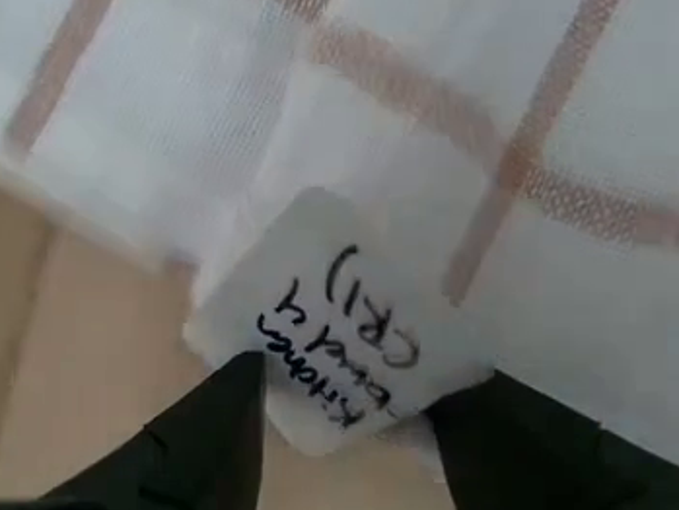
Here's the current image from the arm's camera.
**What's the approach-axis offset to the cloth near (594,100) from the fingertips, in cm? Tell me briefly.**
About 1.8 cm along the axis.

**Does the cloth lie on the left-hand or right-hand side of the gripper? Tell me briefly.**
Going by the photo, right.

**From what the wrist cam shows, up or down to be dead-on the cloth? Tell me briefly.**
Should be up.

